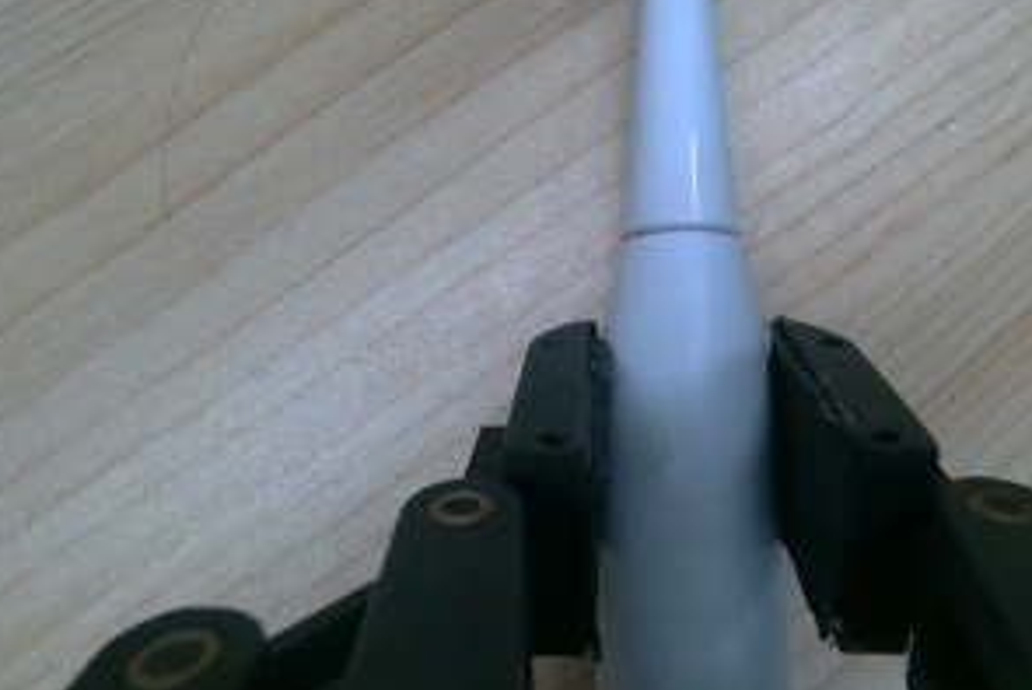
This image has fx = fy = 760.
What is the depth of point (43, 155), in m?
0.113
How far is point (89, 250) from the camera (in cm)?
11.2
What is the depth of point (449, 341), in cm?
11.2
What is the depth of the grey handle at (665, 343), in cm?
8.9
